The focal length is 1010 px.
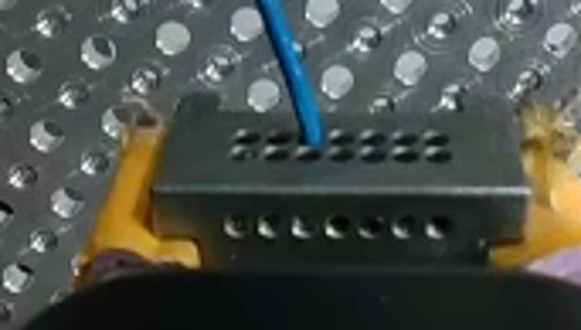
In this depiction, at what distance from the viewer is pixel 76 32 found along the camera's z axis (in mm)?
269

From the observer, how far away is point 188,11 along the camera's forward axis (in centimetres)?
26.6

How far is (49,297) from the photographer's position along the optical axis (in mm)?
302

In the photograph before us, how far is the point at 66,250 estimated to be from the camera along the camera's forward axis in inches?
11.62

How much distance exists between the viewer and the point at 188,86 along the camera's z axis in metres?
0.275

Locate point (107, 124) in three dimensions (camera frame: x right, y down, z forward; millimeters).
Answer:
(-50, -11, 279)

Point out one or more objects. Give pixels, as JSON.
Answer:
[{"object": "connector", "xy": [331, 182]}]

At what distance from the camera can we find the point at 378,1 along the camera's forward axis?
0.264 m

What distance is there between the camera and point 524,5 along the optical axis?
26.5cm

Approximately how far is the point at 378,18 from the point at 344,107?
2.7 cm

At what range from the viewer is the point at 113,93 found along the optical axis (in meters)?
0.276

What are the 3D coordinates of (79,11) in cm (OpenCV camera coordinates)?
(-5.5, -4.0, 26.7)
